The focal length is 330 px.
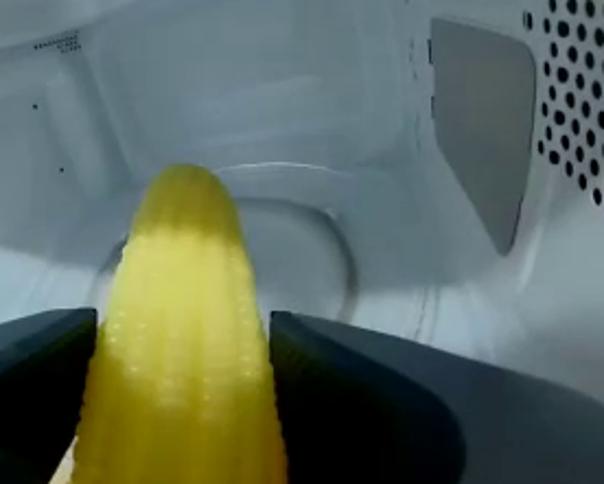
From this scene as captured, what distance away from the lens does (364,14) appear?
0.215m

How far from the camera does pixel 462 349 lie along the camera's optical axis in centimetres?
14.8

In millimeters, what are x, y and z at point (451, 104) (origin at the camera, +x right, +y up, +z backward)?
(75, 61, -153)

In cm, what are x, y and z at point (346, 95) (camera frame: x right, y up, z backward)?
(4.1, 11.4, -25.6)

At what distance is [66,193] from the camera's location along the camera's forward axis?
0.818 ft

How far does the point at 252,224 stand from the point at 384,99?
142 mm

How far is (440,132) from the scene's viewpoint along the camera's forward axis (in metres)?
0.181

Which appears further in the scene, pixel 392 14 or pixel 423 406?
pixel 392 14

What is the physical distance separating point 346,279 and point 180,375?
0.413 feet

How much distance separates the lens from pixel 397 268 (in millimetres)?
191

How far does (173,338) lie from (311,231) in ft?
0.502

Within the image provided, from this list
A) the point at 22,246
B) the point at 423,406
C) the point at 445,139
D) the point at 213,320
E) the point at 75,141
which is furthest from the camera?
the point at 75,141

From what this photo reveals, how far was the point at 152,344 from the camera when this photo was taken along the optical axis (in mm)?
82

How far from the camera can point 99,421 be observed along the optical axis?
6.9 centimetres

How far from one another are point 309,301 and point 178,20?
0.787 feet

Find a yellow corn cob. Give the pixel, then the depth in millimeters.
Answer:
(176, 415), 74 millimeters

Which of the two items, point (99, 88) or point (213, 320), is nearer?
point (213, 320)

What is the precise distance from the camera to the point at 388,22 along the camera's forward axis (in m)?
0.216
